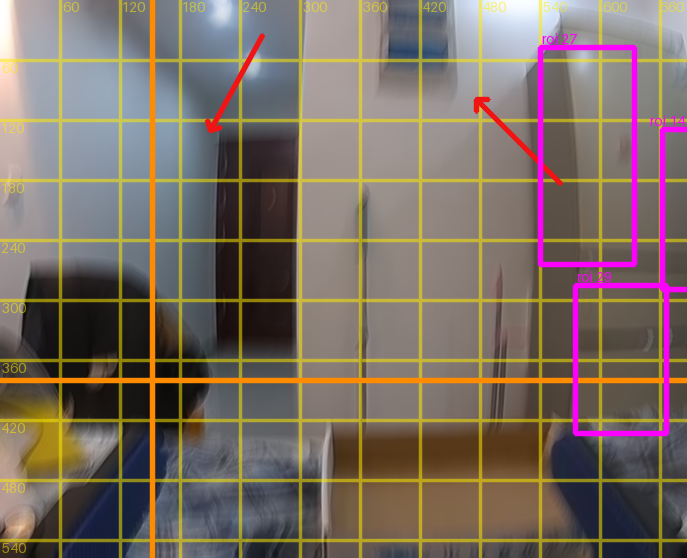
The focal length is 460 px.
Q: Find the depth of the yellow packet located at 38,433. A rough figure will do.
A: 39 cm
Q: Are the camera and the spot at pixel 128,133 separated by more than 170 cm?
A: yes
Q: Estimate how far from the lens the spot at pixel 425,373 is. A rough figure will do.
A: 179 cm
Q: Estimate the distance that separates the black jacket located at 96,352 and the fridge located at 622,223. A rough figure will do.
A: 173 cm
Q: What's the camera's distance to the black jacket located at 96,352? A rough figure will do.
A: 134 cm
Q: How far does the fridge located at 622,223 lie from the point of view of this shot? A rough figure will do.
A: 126 cm
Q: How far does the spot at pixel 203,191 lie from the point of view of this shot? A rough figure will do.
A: 421 cm
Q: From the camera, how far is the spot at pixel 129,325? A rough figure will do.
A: 138 cm
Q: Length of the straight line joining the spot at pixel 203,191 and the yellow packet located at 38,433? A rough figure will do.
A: 407 cm
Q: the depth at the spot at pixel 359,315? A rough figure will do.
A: 180 cm
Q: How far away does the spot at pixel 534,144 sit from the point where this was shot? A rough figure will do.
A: 167 cm
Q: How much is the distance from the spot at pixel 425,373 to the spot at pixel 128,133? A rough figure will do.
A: 237 cm
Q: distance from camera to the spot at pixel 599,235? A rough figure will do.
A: 127 cm
